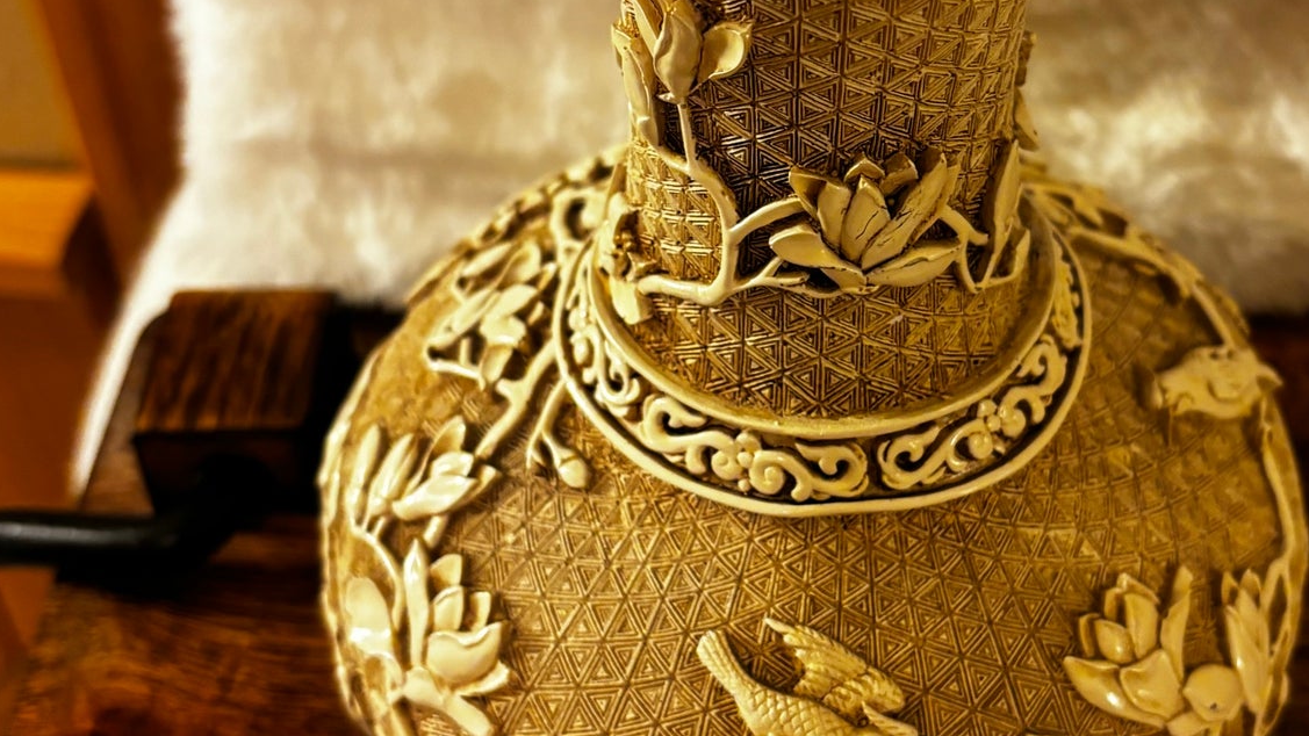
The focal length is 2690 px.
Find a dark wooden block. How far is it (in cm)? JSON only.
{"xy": [238, 389], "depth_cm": 48.4}
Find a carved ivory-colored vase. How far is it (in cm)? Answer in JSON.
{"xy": [815, 300], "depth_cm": 35.3}
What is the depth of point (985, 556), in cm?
36.4
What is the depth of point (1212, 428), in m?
0.392
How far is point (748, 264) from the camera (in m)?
0.350
